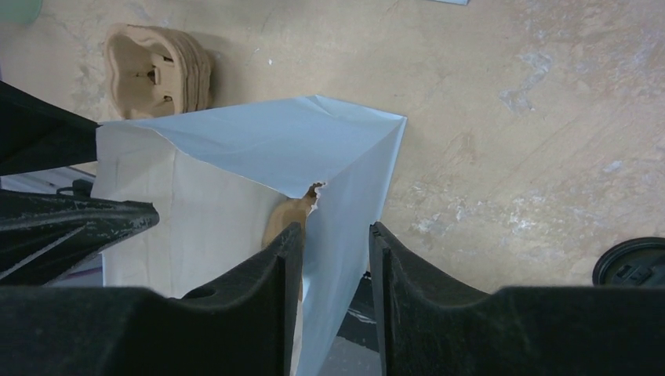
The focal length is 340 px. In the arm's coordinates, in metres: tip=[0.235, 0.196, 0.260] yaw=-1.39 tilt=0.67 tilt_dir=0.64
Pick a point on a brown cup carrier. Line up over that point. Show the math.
Brown cup carrier: pixel (158, 60)
Going straight down, the gripper lands at: (413, 142)
Offset right in the image ≈ -0.296 m
Offset up in the image ≈ 0.090 m
Image right, in the arm's axes = (cos(yaw), sin(yaw)) = (cos(-1.39), sin(-1.39)) = (0.180, -0.984)
Image up, in the arm's axes = (-sin(yaw), cos(yaw)) = (0.984, 0.180)
Move = offset right · image right + offset up · image up = -0.296 · (0.180, -0.984) + 0.090 · (0.984, 0.180) = (0.035, 0.307) m
New position = tip + move = (0.235, 0.196) + (0.035, 0.307) = (0.270, 0.503) m
Distance to move = √(0.035² + 0.307²) = 0.309 m
Already lined up (within 0.02 m)? 0.309 ≥ 0.02, so no
